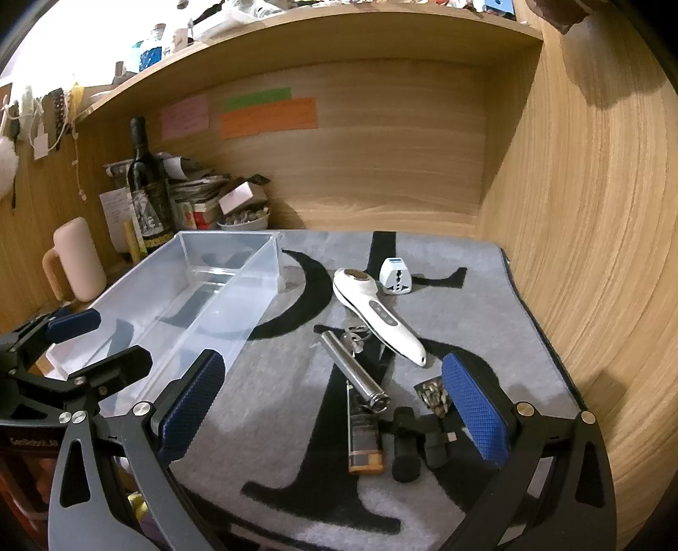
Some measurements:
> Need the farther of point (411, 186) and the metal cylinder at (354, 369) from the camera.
point (411, 186)
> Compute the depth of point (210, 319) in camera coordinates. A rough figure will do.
19 centimetres
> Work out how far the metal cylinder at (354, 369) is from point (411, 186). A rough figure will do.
38 centimetres
